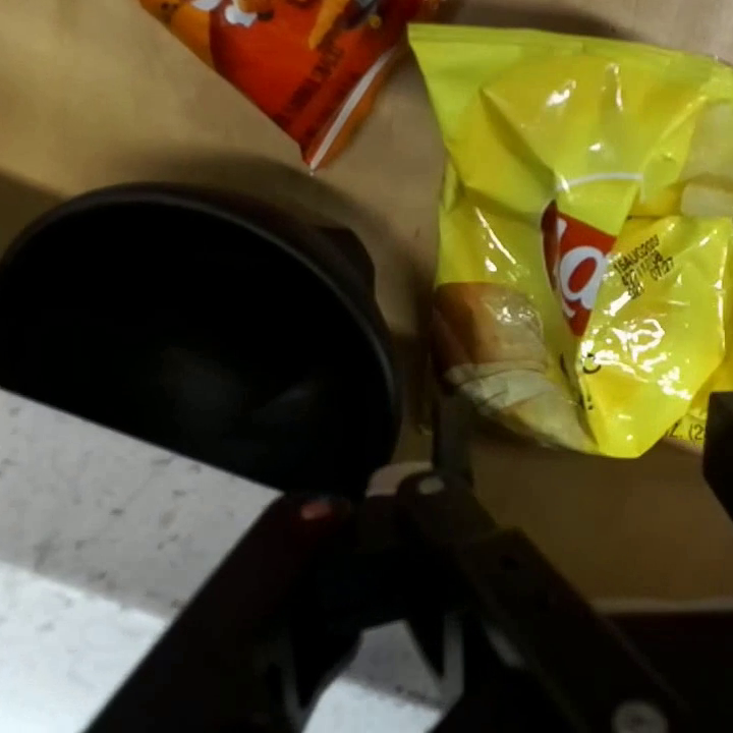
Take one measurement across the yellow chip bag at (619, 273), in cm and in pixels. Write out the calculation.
Real size ≈ 12.6 cm
Edge pixels: (602, 40), (633, 456)
Apparent size = √((633 - 602)² + (456 - 40)²) = 417 px
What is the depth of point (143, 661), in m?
0.087
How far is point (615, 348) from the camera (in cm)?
23.6
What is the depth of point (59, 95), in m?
0.235
